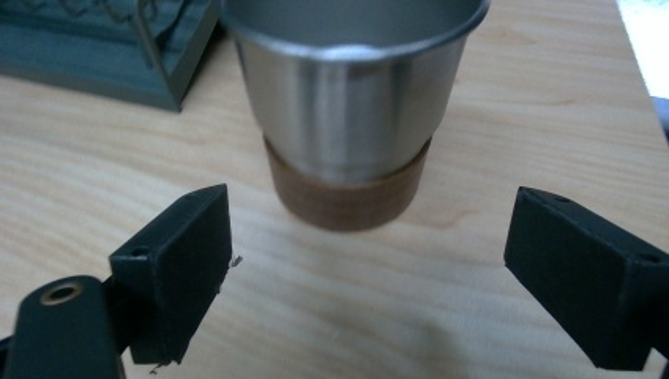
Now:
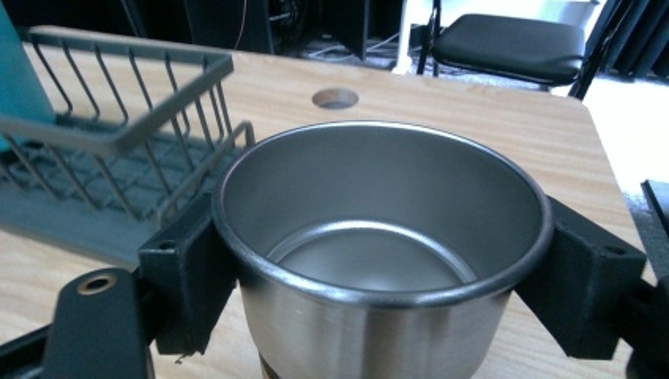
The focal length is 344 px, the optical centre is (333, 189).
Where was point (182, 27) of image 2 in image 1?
out of view
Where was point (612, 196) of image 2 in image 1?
[618, 36]
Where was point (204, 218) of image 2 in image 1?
on the gripper
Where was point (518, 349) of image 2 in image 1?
[508, 152]
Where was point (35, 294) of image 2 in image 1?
[19, 118]
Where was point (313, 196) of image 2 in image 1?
out of view
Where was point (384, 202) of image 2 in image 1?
out of view
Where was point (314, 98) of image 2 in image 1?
out of view
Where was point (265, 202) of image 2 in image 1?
out of view
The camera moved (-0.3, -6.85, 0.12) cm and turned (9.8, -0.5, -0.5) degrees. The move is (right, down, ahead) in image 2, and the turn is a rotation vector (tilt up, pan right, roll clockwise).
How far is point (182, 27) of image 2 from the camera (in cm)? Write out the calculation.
Match in image 1: out of view, so can't triangulate
Estimated depth ~ 135.6 cm
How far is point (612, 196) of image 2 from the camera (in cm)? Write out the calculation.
Match in image 1: (618, 36)
Lens distortion: small
With the camera's turn undone = (618, 36) rotated by (-9.8, 0.5, 0.5) degrees = (608, 104)
Shift in y = 104 - 196 = -92 px
Pixels from centre = 104 - 189 = -85 px
Depth = (focal length * move down - pixels from centre * move ahead) / shift = (344 * (-6.85) - (-85) * 0.12) / (-92) = (-2356.4 - (-10.2)) / (-92) = -2346.2 / (-92) = 25.5 cm
